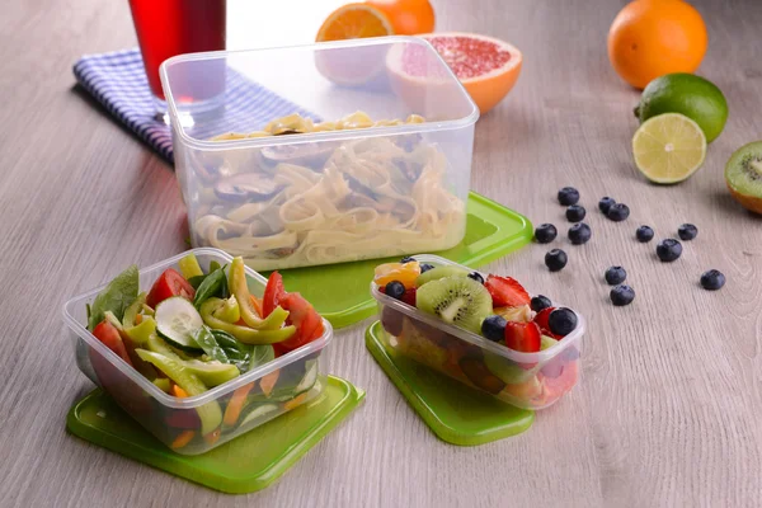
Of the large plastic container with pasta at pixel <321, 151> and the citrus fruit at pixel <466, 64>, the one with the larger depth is the citrus fruit.
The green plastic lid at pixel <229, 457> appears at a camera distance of 853 millimetres.
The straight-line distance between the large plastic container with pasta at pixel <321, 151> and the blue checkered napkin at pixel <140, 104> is 294 millimetres.
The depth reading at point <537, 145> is 1206 millimetres.
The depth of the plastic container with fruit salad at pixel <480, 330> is 866 millimetres.
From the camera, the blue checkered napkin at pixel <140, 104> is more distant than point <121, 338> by 384 millimetres.
